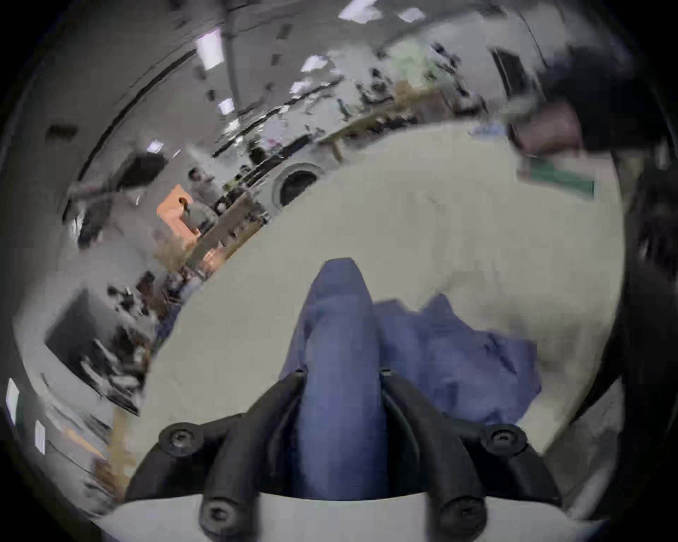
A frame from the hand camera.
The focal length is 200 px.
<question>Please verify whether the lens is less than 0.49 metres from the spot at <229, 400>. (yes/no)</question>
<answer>yes</answer>
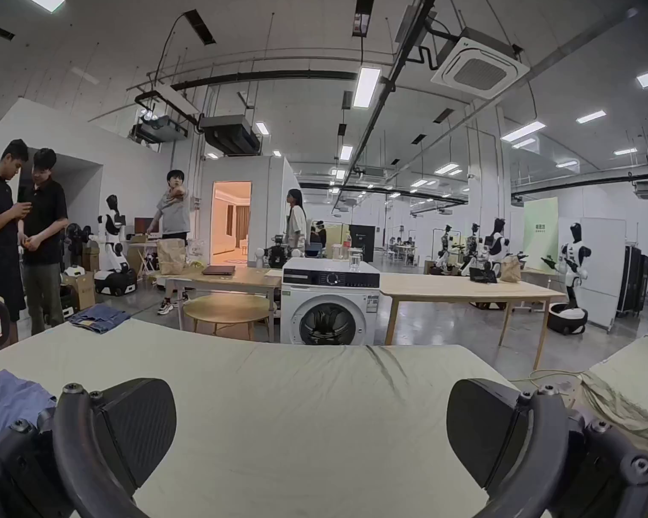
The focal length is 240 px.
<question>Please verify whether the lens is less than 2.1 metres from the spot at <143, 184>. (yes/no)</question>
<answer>no</answer>
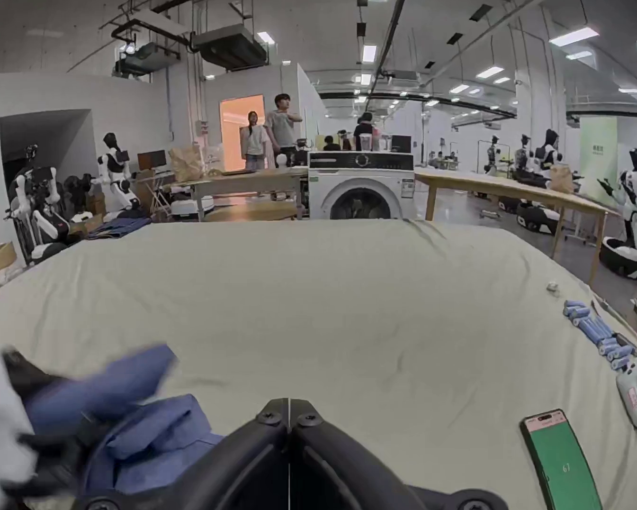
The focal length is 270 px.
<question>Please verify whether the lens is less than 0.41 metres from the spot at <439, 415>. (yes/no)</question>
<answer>yes</answer>
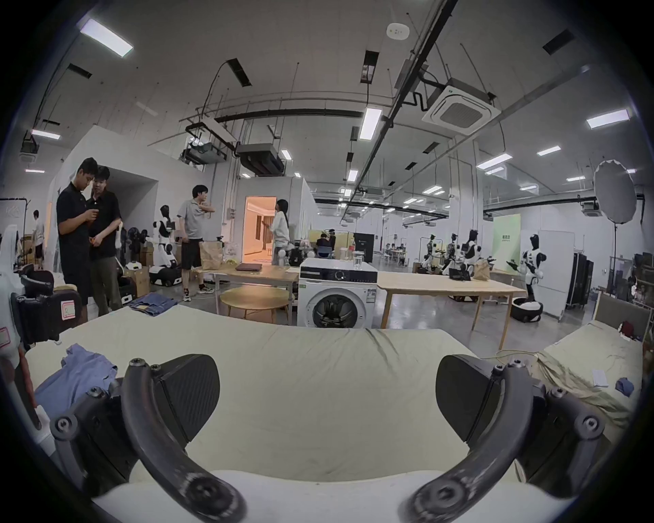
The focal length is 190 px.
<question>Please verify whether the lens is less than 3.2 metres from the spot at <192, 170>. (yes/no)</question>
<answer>no</answer>
